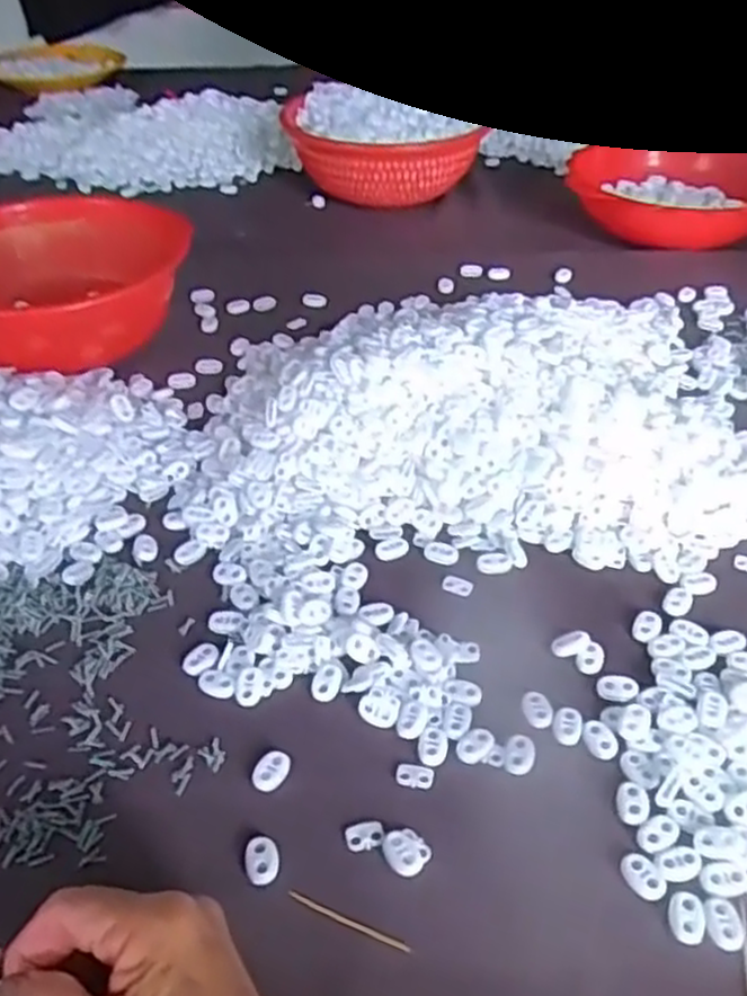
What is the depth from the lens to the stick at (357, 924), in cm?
38.0
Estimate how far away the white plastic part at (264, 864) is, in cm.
39.7
